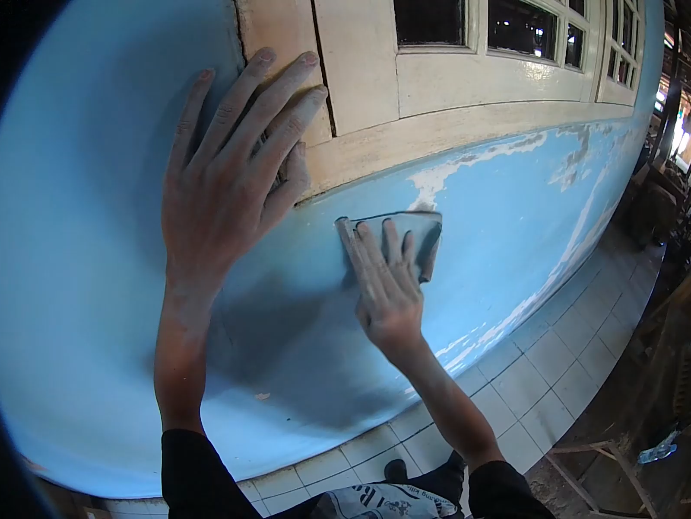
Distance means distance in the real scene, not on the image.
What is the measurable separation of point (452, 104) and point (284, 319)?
29.7 centimetres

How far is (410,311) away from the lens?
9.93 inches

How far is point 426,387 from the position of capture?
294 mm

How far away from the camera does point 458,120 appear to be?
228 millimetres

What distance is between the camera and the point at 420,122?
0.703 ft

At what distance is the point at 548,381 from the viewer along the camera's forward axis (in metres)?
1.11

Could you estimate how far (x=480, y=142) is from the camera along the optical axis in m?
0.26

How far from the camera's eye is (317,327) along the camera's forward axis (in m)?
0.35

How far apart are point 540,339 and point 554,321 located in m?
0.20

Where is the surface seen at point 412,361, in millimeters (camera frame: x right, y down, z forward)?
(76, 120, 287)

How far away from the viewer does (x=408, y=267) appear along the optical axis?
29.4 centimetres

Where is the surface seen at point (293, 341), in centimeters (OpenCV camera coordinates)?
(-7.3, 11.0, 34.7)

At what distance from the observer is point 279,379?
40.6 centimetres

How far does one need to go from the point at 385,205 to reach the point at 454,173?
0.310 feet

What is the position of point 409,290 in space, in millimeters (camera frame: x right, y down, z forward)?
(65, 32, 264)
